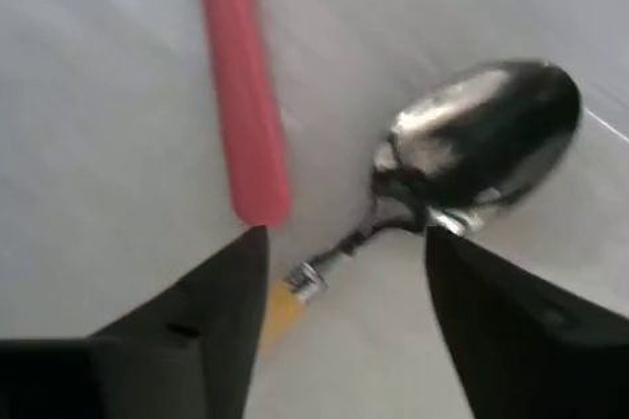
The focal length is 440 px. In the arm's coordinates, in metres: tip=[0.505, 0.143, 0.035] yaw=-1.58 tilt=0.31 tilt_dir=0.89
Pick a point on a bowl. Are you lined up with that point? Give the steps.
Bowl: at (486, 145)
Going straight down, the gripper lands at: (376, 215)
Gap right in the image: about 0.031 m
Gap up in the image: about 0.026 m
Image right, in the arm's axes = (cos(yaw), sin(yaw)) = (cos(-1.58), sin(-1.58)) = (-0.009, -1.000)
Image up, in the arm's axes = (-sin(yaw), cos(yaw)) = (1.000, -0.009)
Move = gap right * image right + gap up * image up = 0.031 * (-0.009, -1.000) + 0.026 * (1.000, -0.009) = (0.026, -0.031) m
New position = tip + move = (0.505, 0.143) + (0.026, -0.031) = (0.531, 0.112) m
Distance to move = sqrt(0.026^2 + (-0.031)^2) = 0.040 m
Lined up (within 0.02 m)? 0.040 >= 0.02, so no
